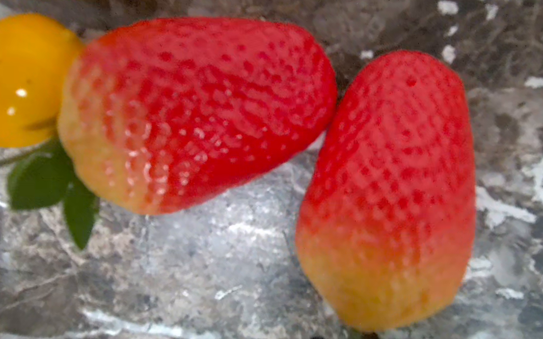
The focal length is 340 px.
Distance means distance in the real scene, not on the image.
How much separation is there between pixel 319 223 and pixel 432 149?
0.090 ft

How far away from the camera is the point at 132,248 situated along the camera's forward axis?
0.121 meters

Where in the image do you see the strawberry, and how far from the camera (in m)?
(387, 194), 0.065 m

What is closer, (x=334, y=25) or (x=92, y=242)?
(x=334, y=25)

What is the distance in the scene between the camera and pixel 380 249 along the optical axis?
0.065 meters

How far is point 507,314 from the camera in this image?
3.55 inches

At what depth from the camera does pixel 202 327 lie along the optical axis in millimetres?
121

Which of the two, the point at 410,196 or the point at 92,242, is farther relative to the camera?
the point at 92,242

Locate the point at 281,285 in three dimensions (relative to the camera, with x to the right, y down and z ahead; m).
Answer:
(0.004, 0.033, 0.109)

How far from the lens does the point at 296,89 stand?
2.92 inches

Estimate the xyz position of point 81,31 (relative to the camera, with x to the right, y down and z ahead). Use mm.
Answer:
(-51, -36, 108)

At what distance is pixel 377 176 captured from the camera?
0.066 metres

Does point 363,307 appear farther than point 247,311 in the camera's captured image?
No

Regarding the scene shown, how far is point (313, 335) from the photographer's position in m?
0.110

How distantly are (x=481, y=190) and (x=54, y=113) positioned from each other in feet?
0.360

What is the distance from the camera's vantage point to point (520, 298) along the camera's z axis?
8.8 cm

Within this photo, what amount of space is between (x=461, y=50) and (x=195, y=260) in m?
0.096

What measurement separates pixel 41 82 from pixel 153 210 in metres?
0.039
